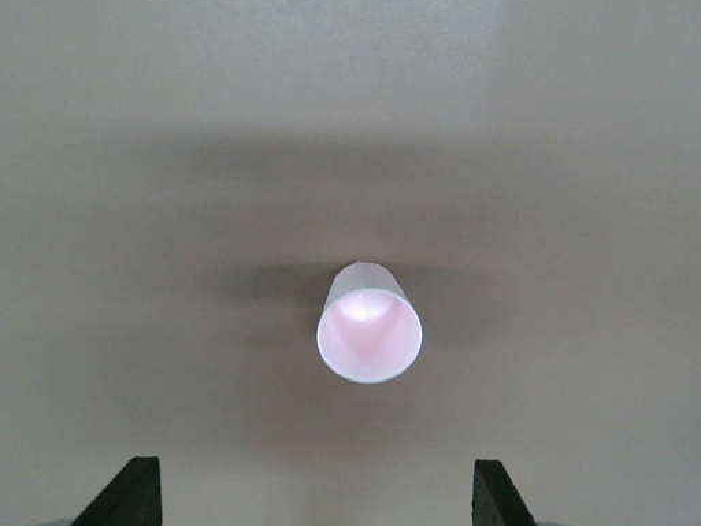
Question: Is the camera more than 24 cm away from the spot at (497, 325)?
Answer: yep

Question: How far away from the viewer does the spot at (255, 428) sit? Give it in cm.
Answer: 50.7 cm

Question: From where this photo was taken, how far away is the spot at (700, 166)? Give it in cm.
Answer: 43.2 cm

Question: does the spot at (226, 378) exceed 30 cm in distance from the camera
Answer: yep

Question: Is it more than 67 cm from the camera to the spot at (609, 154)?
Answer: nope

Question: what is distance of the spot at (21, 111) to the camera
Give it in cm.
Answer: 39.5 cm

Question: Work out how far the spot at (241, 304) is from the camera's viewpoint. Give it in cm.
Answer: 45.9 cm

